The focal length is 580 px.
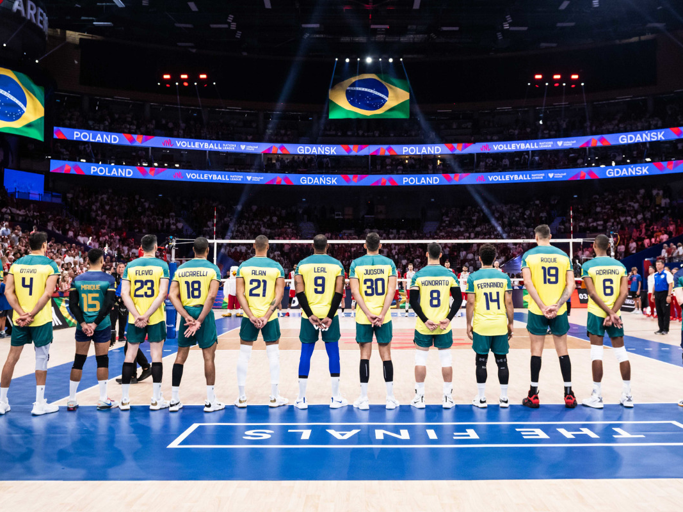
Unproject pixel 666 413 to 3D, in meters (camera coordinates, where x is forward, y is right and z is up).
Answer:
(6.46, 3.65, -1.77)

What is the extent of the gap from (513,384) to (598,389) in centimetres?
159

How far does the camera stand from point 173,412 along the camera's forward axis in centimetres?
675

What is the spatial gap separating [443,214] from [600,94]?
1272 cm

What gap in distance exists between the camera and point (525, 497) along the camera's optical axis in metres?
4.10

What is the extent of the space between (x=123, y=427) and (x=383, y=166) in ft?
119

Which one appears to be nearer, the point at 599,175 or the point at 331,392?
the point at 331,392

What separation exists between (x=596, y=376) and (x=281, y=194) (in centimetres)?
3545

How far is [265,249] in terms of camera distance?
23.3ft

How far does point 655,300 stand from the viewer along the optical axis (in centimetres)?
1493

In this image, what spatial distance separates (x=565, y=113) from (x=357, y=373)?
119 feet

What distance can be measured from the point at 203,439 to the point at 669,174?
118 ft

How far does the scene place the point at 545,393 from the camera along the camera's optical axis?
7691mm

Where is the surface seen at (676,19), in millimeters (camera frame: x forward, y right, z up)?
(31824, 18504, 13074)

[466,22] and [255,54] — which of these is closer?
[466,22]

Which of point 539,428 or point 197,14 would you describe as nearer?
point 539,428

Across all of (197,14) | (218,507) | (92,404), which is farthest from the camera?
(197,14)

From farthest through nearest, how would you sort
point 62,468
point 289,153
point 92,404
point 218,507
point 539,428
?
point 289,153 → point 92,404 → point 539,428 → point 62,468 → point 218,507

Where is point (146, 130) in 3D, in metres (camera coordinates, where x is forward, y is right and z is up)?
(36.61, -12.34, 7.95)

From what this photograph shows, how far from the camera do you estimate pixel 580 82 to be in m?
37.5

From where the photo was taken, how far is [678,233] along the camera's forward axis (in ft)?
98.2

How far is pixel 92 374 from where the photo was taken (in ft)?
30.8

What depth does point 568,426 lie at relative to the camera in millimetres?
5994
